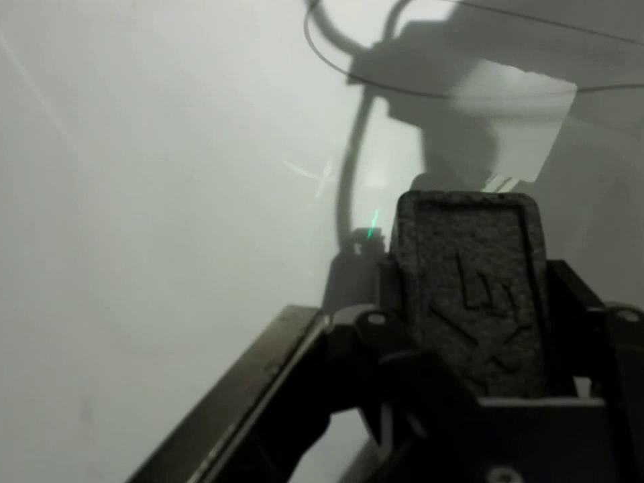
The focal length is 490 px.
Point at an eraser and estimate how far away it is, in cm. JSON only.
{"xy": [476, 247], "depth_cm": 15.2}
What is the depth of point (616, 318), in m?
0.125
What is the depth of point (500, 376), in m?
0.133
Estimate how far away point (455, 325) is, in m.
0.138
